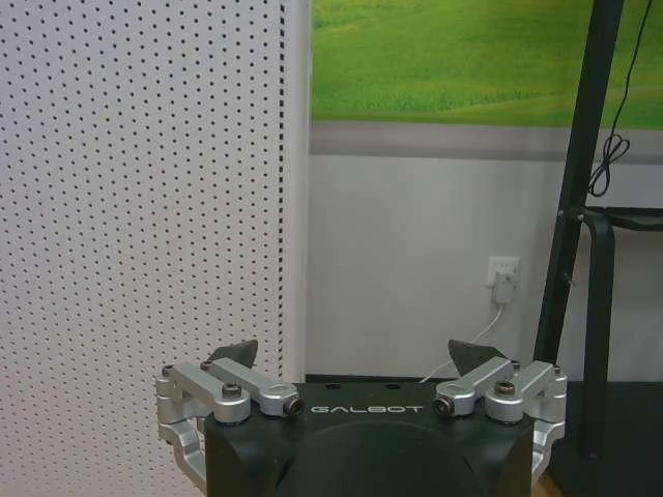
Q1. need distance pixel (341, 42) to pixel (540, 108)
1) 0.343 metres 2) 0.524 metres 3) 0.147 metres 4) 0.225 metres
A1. 2)

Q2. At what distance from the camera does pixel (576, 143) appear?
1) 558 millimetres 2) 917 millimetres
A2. 2)

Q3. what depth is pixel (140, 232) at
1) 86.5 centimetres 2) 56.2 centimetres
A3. 2)

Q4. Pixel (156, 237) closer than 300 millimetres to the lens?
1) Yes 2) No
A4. 2)

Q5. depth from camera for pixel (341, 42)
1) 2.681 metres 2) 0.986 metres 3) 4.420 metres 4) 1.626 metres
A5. 2)

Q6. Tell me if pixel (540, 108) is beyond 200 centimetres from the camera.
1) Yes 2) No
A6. 2)

